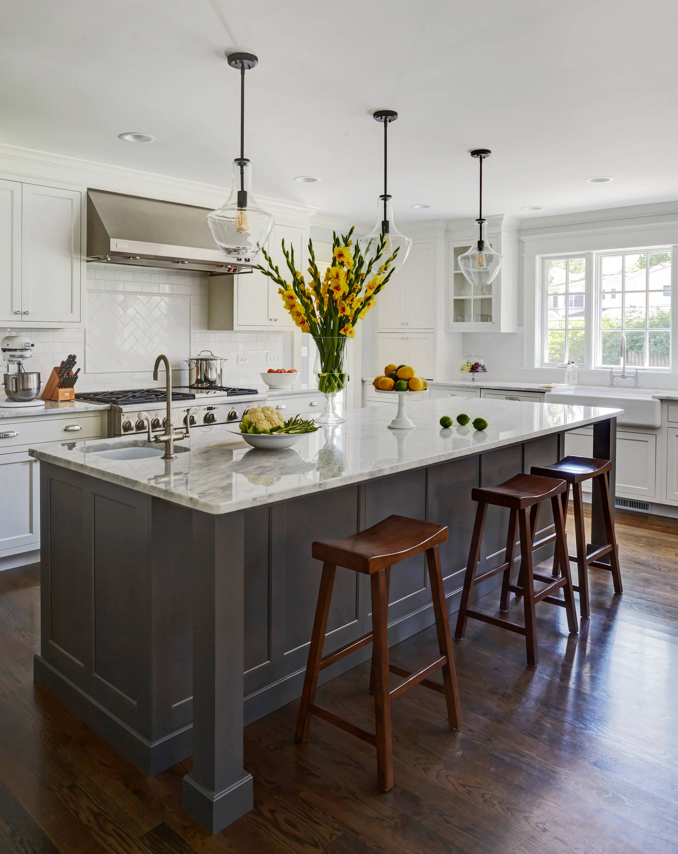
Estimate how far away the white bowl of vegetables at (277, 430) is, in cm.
241.4
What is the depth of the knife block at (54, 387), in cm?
441.0
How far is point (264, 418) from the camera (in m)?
2.43
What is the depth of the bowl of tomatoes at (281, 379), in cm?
562.9
